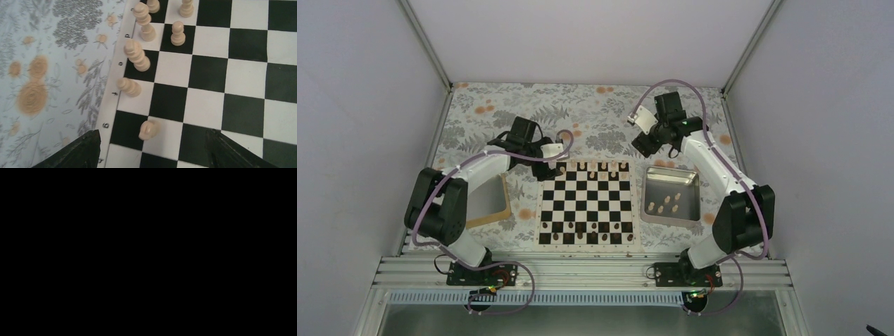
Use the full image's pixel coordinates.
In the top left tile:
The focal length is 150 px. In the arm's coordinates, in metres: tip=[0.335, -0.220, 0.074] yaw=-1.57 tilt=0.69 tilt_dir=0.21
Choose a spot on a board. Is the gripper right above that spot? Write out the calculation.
Board: pixel (210, 88)
Spot straight below the gripper: (163, 130)
Error right in the image ~ 0.051 m
Error up in the image ~ 0.042 m
Image right, in the arm's axes = (cos(yaw), sin(yaw)) = (cos(-1.57), sin(-1.57)) = (0.001, -1.000)
Image up, in the arm's axes = (-sin(yaw), cos(yaw)) = (1.000, 0.001)
Move = error right * image right + error up * image up = 0.051 * (0.001, -1.000) + 0.042 * (1.000, 0.001) = (0.042, -0.051) m
New position = tip + move = (0.335, -0.220) + (0.042, -0.051) = (0.377, -0.271) m
Distance to move = sqrt(0.042**2 + (-0.051)**2) = 0.066 m
Lined up (within 0.02 m)? 0.066 >= 0.02, so no
